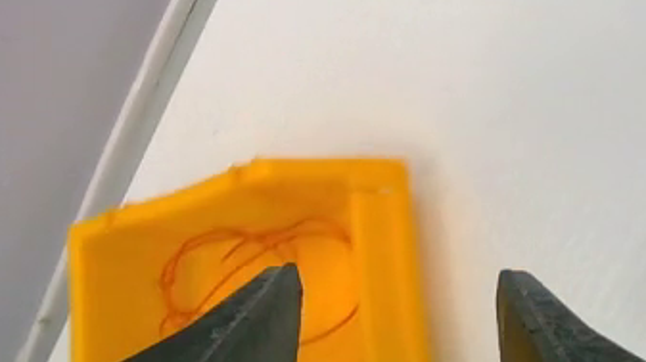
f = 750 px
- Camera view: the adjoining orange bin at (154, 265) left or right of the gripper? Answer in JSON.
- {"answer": "left"}
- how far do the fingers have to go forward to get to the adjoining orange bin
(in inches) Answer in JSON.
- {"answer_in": 5.9}
